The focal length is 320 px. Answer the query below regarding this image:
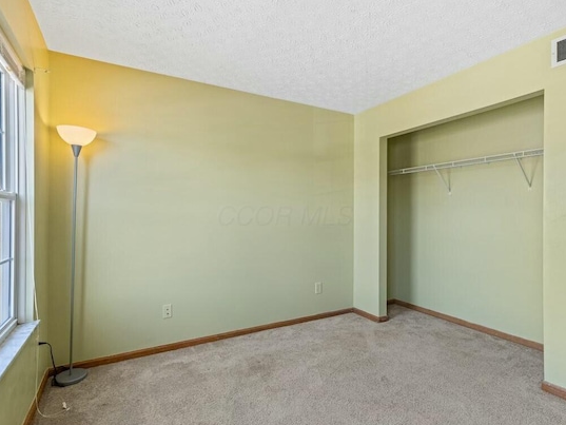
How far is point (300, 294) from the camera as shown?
3600mm

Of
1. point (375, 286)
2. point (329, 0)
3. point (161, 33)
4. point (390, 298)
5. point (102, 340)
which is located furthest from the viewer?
point (390, 298)

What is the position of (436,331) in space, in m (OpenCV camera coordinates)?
(1.58, 1.22, 3.30)

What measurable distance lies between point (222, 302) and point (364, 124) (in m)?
2.56

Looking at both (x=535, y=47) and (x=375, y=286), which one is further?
(x=375, y=286)

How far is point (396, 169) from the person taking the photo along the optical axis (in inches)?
166

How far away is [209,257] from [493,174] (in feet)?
9.61

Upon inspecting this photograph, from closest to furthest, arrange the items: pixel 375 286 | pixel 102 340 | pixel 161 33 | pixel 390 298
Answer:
pixel 161 33, pixel 102 340, pixel 375 286, pixel 390 298

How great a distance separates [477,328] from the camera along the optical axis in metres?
3.33

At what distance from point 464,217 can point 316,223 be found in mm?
1591

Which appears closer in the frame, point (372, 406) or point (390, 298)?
point (372, 406)

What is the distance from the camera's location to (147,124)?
278 cm

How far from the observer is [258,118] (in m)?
3.34

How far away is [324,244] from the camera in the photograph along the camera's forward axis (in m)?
3.76

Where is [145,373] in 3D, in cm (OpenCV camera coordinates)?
(-105, 124, 248)

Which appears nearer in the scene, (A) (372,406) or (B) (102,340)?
(A) (372,406)

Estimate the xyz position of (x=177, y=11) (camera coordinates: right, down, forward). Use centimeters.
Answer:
(-64, -123, 198)

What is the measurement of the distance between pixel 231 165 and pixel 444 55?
2022mm

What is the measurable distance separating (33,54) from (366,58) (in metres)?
2.29

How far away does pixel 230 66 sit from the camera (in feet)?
8.85

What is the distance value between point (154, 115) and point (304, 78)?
1.36m

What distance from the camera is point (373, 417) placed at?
1953 mm

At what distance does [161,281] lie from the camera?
9.32 ft
